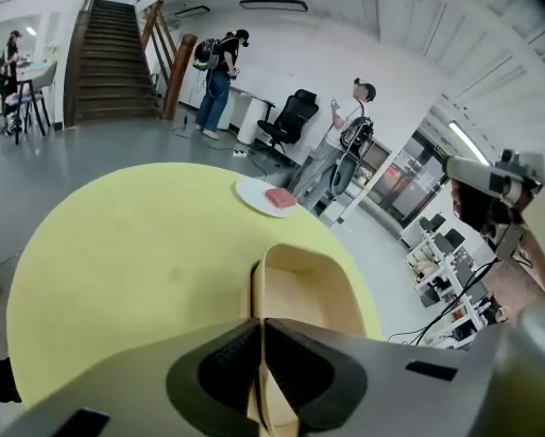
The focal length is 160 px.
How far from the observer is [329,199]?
2257 mm

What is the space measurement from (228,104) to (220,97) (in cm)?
56.2

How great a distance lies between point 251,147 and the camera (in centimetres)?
244.7

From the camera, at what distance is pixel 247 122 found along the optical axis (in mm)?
2288

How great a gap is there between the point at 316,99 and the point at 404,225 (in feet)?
12.333

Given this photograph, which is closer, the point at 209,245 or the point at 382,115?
the point at 209,245

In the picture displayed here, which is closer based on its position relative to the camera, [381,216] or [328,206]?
[328,206]

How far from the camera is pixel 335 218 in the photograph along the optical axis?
220.1cm

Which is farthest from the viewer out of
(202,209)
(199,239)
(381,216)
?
(381,216)

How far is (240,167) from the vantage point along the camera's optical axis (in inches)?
64.64

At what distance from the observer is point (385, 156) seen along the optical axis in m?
1.771

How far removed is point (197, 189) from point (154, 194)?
0.083 m

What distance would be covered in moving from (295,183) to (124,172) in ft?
7.226

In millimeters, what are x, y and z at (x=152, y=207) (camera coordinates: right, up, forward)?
(-193, 22, 223)

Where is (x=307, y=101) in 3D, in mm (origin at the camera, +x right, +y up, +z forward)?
(517, 1721, 2114)

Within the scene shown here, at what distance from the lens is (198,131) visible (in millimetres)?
2081

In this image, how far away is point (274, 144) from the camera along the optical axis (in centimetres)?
227.7
